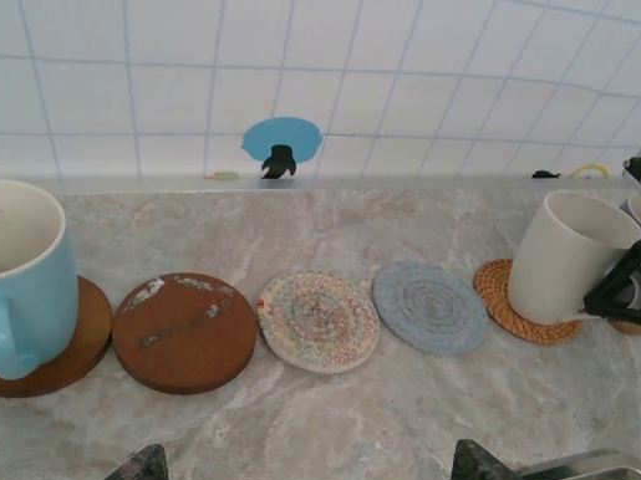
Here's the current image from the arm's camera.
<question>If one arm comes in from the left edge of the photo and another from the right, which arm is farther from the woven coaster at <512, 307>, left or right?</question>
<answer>left</answer>
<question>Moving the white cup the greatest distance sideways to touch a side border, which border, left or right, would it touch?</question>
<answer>left</answer>
